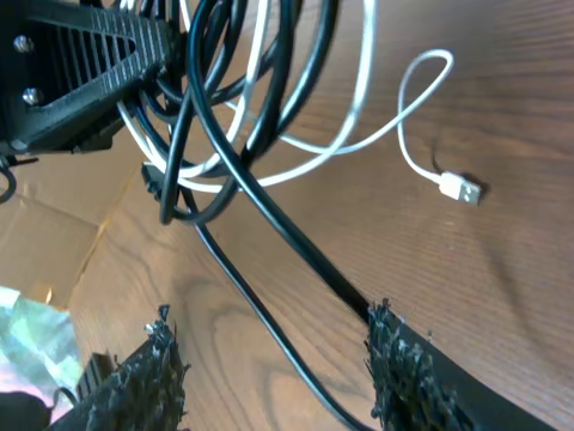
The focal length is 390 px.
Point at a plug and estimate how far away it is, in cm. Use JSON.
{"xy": [459, 189], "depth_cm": 25.6}
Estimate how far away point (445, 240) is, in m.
0.25
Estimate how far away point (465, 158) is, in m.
0.27
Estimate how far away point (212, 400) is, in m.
0.37
